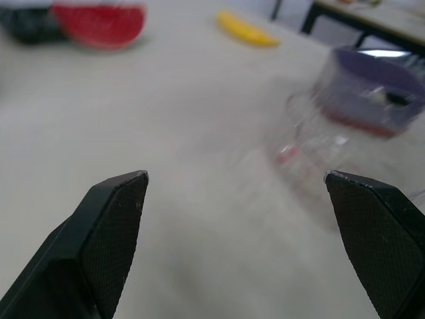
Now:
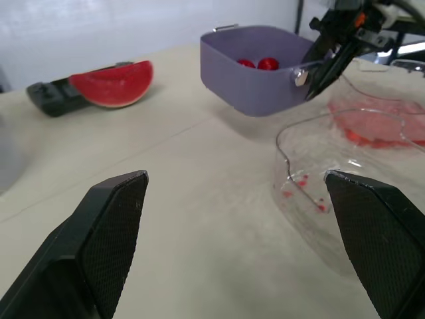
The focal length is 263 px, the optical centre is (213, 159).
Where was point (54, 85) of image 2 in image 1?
[28, 9]
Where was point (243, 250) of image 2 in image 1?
[243, 204]
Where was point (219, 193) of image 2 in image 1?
[218, 150]
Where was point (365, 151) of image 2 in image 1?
[348, 132]
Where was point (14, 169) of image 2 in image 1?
out of view
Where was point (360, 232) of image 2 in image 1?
on the gripper
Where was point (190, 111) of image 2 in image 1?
[183, 68]
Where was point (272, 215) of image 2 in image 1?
[269, 176]
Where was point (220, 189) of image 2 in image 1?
[219, 146]
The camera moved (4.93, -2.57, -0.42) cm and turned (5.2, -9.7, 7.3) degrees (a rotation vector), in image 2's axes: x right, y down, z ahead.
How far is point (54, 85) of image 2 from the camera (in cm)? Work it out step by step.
Same point in image 1: (28, 9)
Lens distortion: small
Without the rotation = (28, 9) rotated by (-5.2, 9.7, -7.3) degrees = (80, 70)
Parallax in x = 80 - 54 = 26 px
Pixels from centre = 80 - 213 = -133 px
Depth = (focal length × move right - pixels from centre × move ahead) / parallax = (263 × 4.93 - (-133) × (-0.42)) / 26 = (1296.59 - 55.86) / 26 = 1240.73 / 26 = 47.7 cm
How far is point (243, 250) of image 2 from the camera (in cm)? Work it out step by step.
Same point in image 1: (243, 204)
Lens distortion: small
Without the rotation = (243, 204) rotated by (-5.2, 9.7, -7.3) degrees = (298, 224)
Parallax in x = 298 - 243 = 55 px
Pixels from centre = 298 - 213 = 85 px
Depth = (focal length × move right - pixels from centre × move ahead) / parallax = (263 × 4.93 - 85 × (-0.42)) / 55 = (1296.59 - (-35.7)) / 55 = 1332.29 / 55 = 24.2 cm
